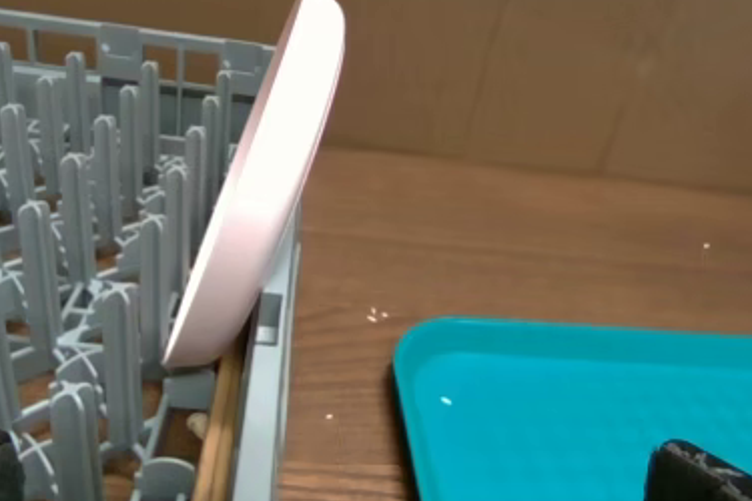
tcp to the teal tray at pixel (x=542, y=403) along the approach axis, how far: 205 mm.
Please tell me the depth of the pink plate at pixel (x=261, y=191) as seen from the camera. 227 mm.
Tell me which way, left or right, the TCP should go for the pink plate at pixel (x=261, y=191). Left.
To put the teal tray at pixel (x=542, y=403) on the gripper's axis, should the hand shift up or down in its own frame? Down.
